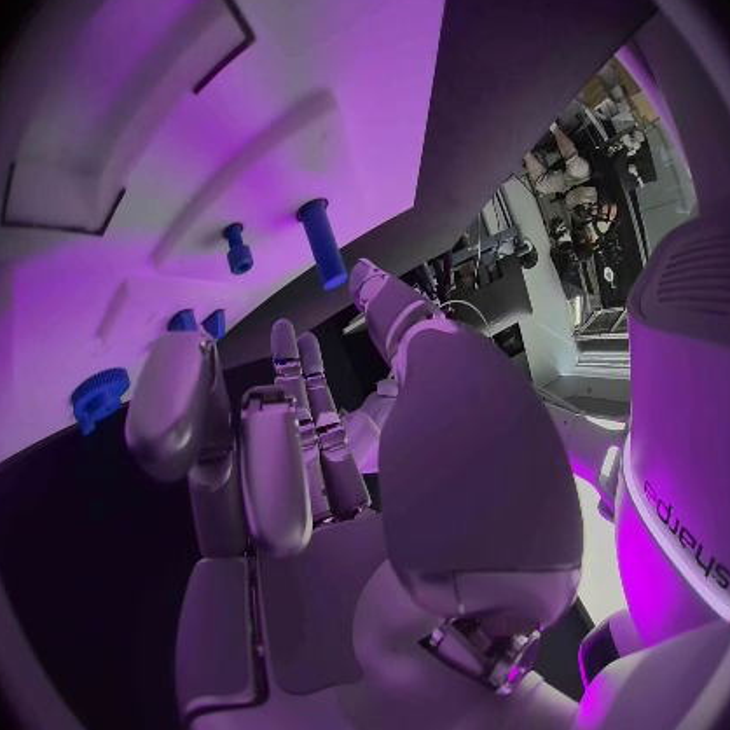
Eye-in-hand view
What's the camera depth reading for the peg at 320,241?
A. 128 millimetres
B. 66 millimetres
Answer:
A
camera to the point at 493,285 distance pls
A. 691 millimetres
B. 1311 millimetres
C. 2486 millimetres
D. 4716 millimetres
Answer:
B
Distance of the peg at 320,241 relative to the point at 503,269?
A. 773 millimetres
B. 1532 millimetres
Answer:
B
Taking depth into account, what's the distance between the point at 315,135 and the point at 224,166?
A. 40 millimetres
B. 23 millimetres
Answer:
A
